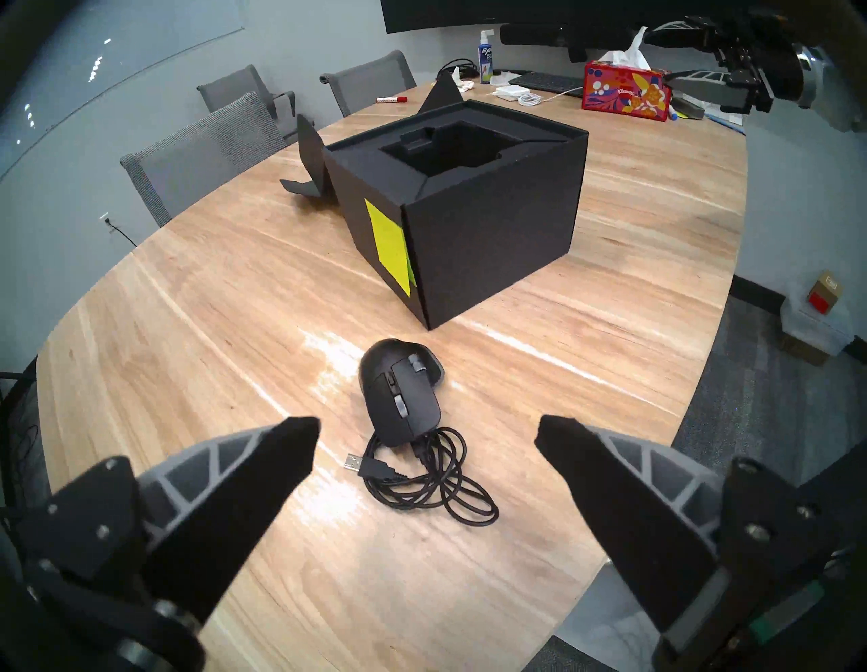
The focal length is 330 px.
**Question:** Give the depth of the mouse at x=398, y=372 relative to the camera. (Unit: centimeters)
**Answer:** 28.2 cm

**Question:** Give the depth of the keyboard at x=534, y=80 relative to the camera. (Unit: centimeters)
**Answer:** 102.4 cm

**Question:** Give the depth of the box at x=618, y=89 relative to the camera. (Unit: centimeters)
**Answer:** 73.1 cm

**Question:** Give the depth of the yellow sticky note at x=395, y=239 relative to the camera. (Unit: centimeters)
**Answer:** 30.0 cm

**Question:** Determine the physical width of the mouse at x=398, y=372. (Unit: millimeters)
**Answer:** 79 mm

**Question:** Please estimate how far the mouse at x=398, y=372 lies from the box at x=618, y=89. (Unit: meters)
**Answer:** 0.950 m

